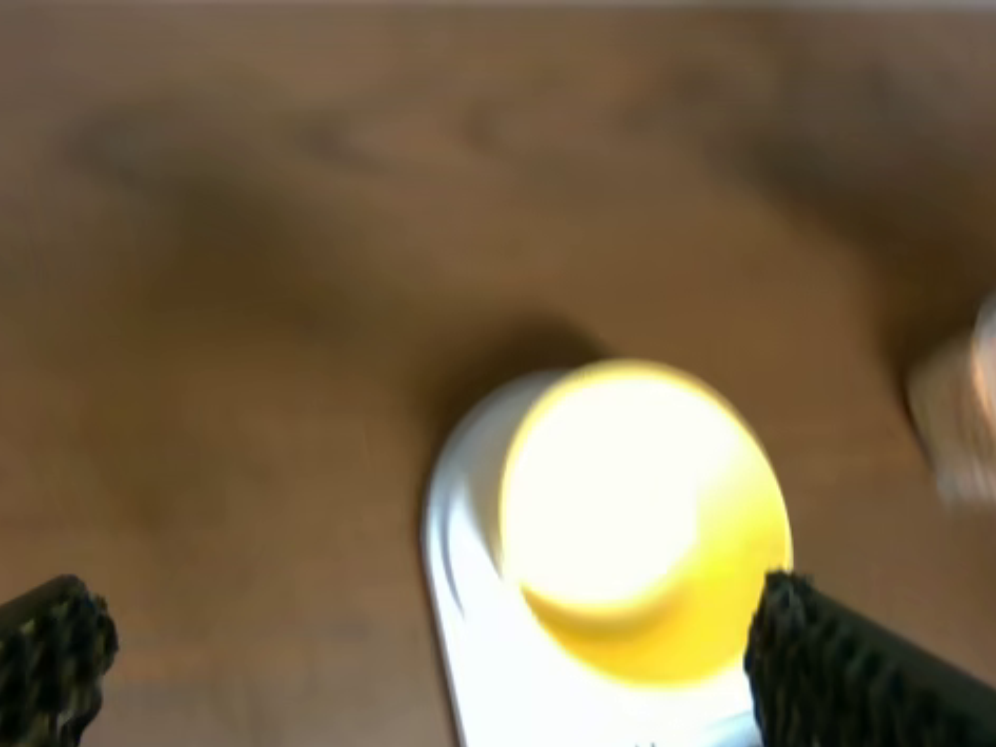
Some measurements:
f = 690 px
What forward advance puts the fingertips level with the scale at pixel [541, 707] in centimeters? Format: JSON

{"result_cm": 12.2}

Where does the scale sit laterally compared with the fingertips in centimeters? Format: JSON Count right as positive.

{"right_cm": 4.4}

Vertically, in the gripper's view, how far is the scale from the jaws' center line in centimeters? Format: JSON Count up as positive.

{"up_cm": -17.3}

